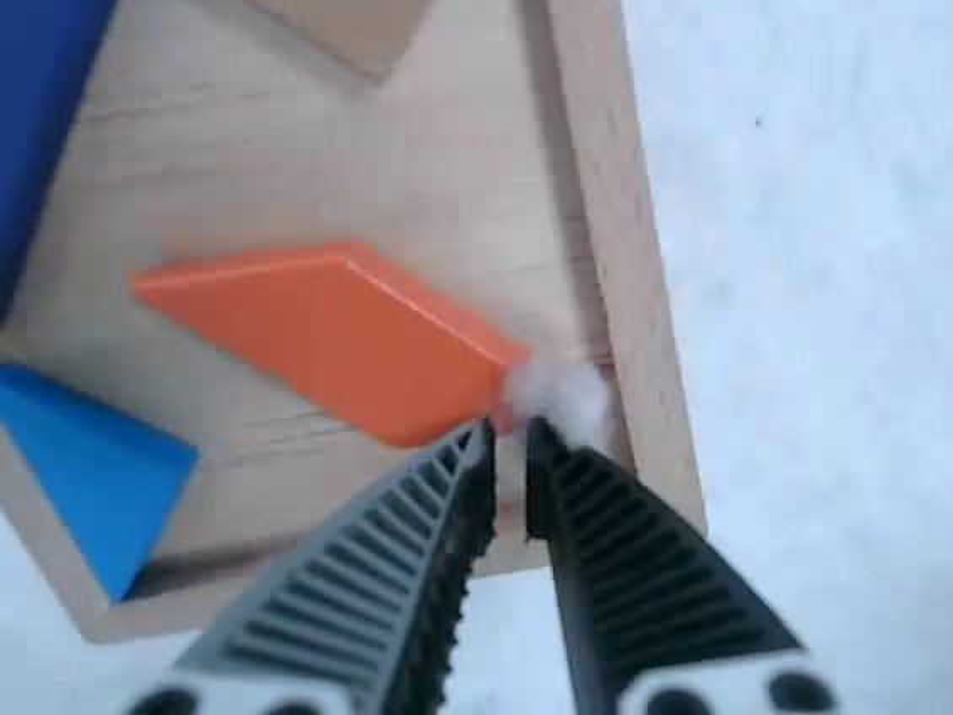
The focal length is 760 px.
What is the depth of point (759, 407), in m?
0.137
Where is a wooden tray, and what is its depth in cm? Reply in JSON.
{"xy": [489, 167], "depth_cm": 11.9}
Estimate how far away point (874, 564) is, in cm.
15.1
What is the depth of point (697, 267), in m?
0.127
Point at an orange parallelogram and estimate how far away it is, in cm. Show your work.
Pixel: (331, 319)
Opposite edges: (228, 258), (487, 412)
Size in pixels = √((487 − 228)² + (412 − 258)²) = 301 px
Physical size ≈ 4.8 cm
Distance = focal length × physical size ÷ size in pixels = 760 × 4.8 ÷ 301 = 12.1 cm
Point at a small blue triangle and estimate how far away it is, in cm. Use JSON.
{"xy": [110, 471], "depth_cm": 13.0}
